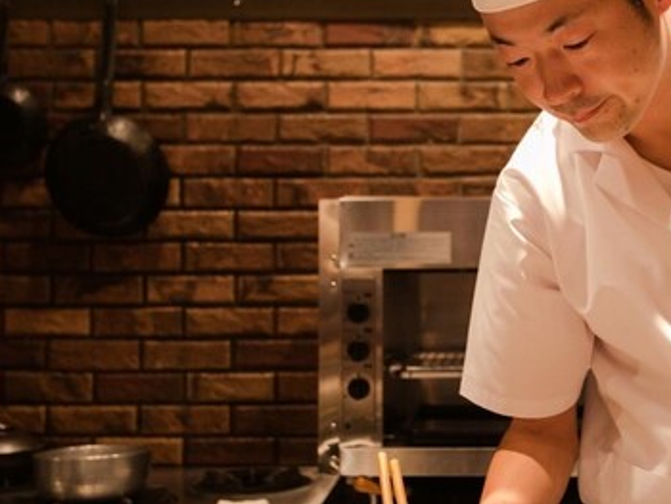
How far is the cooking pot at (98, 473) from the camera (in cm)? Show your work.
Edge pixels: (33, 472), (149, 472)
True size ≈ 25.5 cm
Size in pixels = 149 − 33 = 116 px
Focal length ≈ 1150 px
Depth = focal length × true size / size in pixels = 1150 × 25.5 / 116 = 252.8 cm
